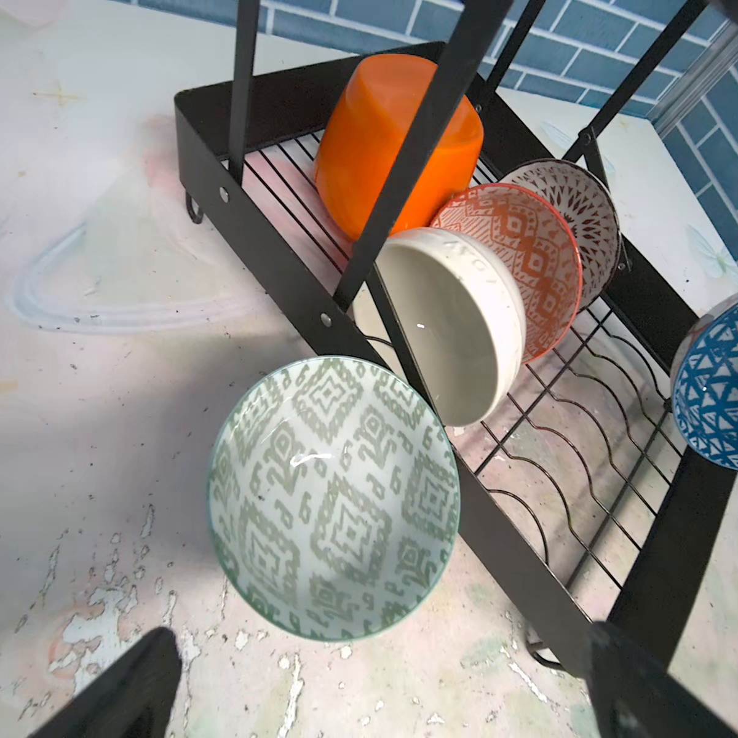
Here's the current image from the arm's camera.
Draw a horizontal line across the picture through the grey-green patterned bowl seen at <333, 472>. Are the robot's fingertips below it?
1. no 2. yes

2

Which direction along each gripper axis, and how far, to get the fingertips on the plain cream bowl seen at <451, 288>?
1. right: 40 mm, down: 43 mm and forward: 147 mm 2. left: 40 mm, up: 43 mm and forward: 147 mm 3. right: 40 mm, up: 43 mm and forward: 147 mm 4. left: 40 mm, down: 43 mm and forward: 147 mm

3

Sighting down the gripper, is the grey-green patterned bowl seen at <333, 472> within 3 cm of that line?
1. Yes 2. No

2

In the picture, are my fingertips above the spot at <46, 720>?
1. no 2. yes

2

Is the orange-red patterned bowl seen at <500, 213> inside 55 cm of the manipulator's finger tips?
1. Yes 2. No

1

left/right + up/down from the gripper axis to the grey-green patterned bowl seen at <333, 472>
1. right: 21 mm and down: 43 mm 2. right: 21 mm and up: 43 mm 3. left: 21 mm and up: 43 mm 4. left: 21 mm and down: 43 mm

4

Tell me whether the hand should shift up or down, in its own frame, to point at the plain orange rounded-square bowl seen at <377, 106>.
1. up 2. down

1

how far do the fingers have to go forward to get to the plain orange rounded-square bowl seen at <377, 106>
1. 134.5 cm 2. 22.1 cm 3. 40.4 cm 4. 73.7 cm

2

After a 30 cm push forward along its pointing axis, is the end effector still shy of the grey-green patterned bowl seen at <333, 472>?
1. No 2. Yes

1

